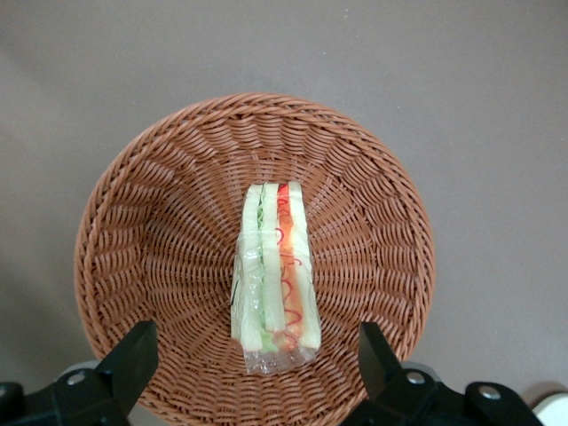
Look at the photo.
Question: How far must I translate sideways so my jaws align with the reddish-brown wicker basket seen at (160,222)? A rough figure will do. Write numbers in words.
Answer: Left: ten centimetres

Question: Measured only along the gripper's pointing direction, how far away from the fingertips is the sandwich seen at (273,275)? A rough figure will do. Write numbers in words.
Answer: Seven centimetres

Question: fingertips to the reddish-brown wicker basket seen at (160,222), forward component along the tool axis only? A rough figure will do. Write numbers in words.
Answer: Sixteen centimetres

